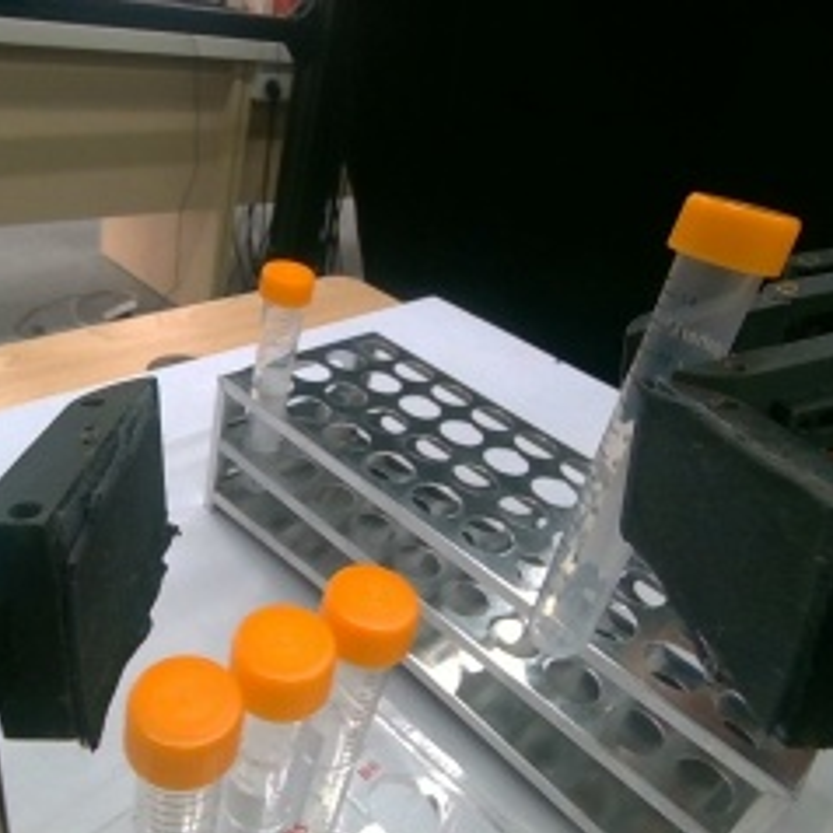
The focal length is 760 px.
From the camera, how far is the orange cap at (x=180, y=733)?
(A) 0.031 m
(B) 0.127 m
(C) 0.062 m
B
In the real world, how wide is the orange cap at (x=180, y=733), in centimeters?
2.0 cm
